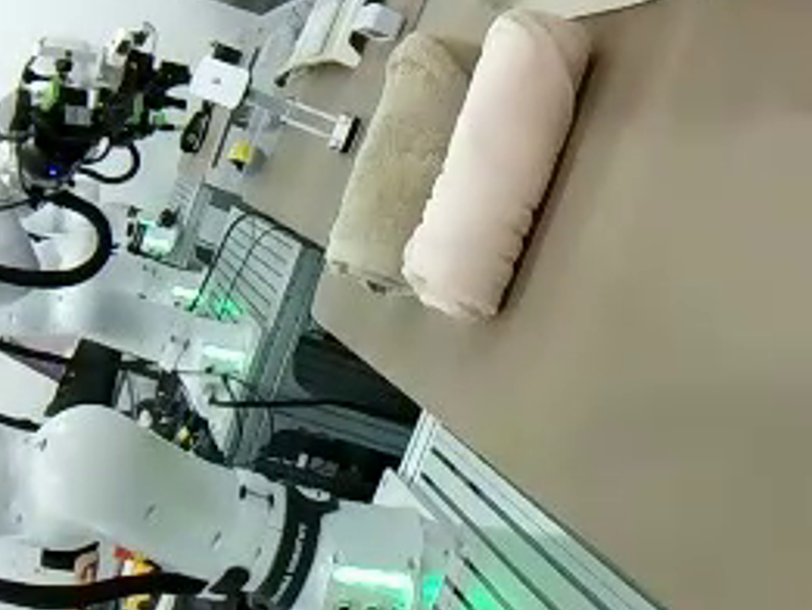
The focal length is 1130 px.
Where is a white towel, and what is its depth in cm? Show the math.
Pixel: (514, 126)
Endpoints: (442, 309), (552, 18)
Apparent span = sqrt((552 - 442)**2 + (309 - 18)**2) = 311 px
Physical span ~ 21.2 cm
Depth = focal length * physical span / apparent span = 1130 * 21.2 / 311 = 77.0 cm
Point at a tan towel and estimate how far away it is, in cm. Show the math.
Pixel: (409, 129)
Endpoints: (361, 280), (436, 42)
Apparent span = sqrt((436 - 361)**2 + (280 - 42)**2) = 250 px
Physical span ~ 20.1 cm
Depth = focal length * physical span / apparent span = 1130 * 20.1 / 250 = 90.9 cm
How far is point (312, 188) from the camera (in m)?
2.063
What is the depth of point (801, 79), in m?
0.552
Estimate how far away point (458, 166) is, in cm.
74.9
